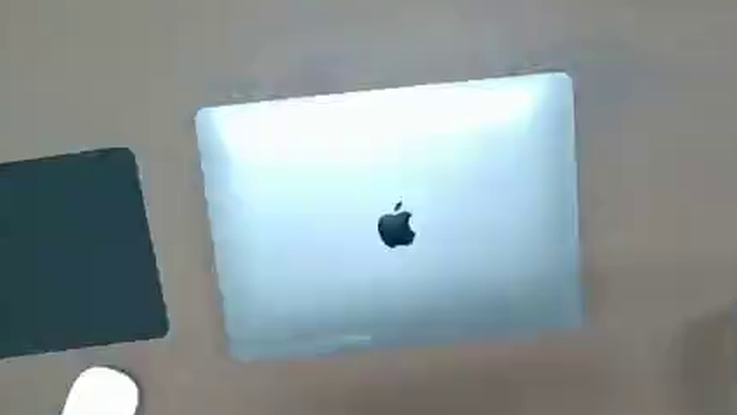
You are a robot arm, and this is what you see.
Input: When resizing the outline of the laptop at (385, 217) to match the white mouse at (104, 396), would a scale factor above 1 be an error?
Output: yes
Input: Were the wrist camera rolled upside down about its lens axis, would the laptop at (385, 217) show up to the right or left of the white mouse at (104, 396)?
Output: left
Input: If a robot that mixes up left and right were told to grab the one on the right in this view, which of the white mouse at (104, 396) or the laptop at (385, 217) would it grab?
Output: the white mouse
Input: If you rotated this photo by 180 degrees, would the white mouse at (104, 396) be the higher of the two, compared with the laptop at (385, 217)?
Output: yes
